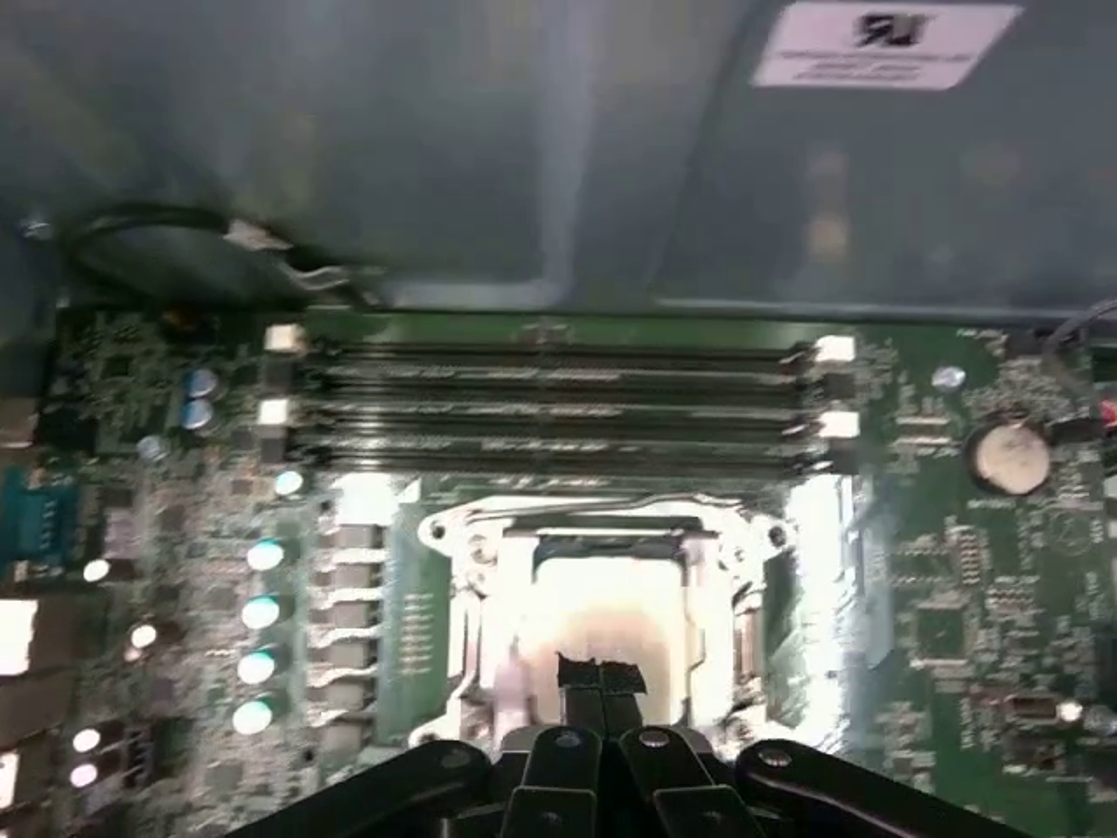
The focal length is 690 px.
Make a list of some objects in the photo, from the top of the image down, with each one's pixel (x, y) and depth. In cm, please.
- black cable: [309, 269]; 18.5 cm
- black cable: [1051, 348]; 19.9 cm
- black memory slot: [615, 358]; 20.1 cm
- silver cylindrical capacitor: [201, 383]; 19.3 cm
- black memory slot: [592, 393]; 19.9 cm
- silver cylindrical capacitor: [198, 416]; 19.1 cm
- black memory slot: [775, 423]; 19.7 cm
- black memory slot: [486, 463]; 19.6 cm
- silver cylindrical capacitor: [267, 554]; 18.5 cm
- silver cylindrical capacitor: [98, 570]; 18.0 cm
- green motherboard: [934, 594]; 19.3 cm
- silver cylindrical capacitor: [262, 611]; 18.3 cm
- silver cylindrical capacitor: [147, 636]; 17.8 cm
- silver cylindrical capacitor: [255, 667]; 18.0 cm
- silver cylindrical capacitor: [252, 716]; 17.8 cm
- silver cylindrical capacitor: [96, 737]; 17.4 cm
- silver cylindrical capacitor: [107, 763]; 17.5 cm

